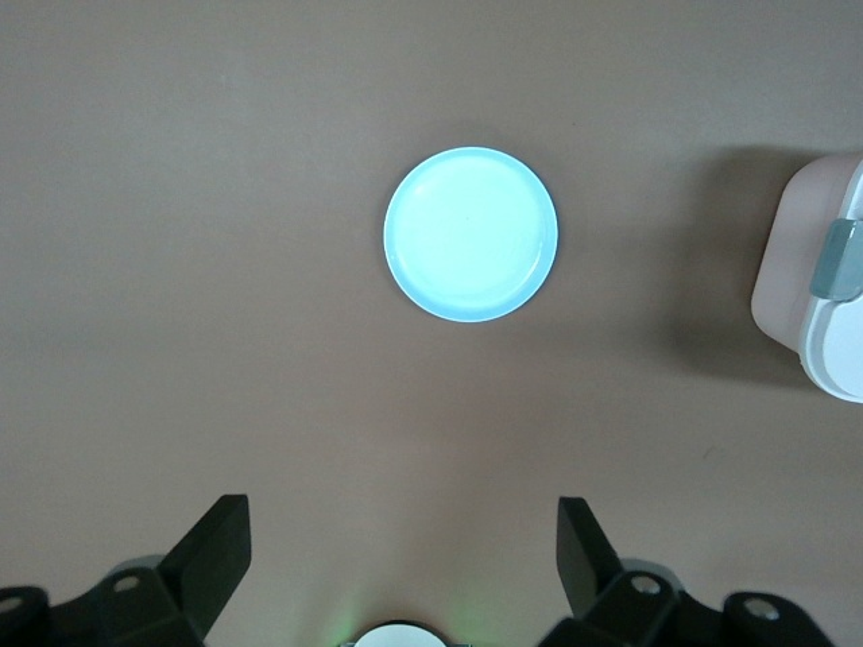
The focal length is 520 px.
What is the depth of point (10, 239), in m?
0.590
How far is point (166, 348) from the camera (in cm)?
62.0
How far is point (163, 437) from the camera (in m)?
0.652
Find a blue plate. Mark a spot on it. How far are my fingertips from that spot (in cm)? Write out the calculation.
Where the fingertips would meet: pixel (402, 526), depth ≈ 16.4 cm
Blue plate: pixel (472, 223), depth ≈ 56.5 cm
Ahead = object depth - fingertip depth = 56.5 - 16.4 = 40.1 cm
Right of the fingertips ≈ 5.0 cm
Down from the fingertips ≈ -17.7 cm
Total distance = √(ahead² + right² + down²) = √(40.1² + 5.0² + (-17.7)²) = 44.1 cm
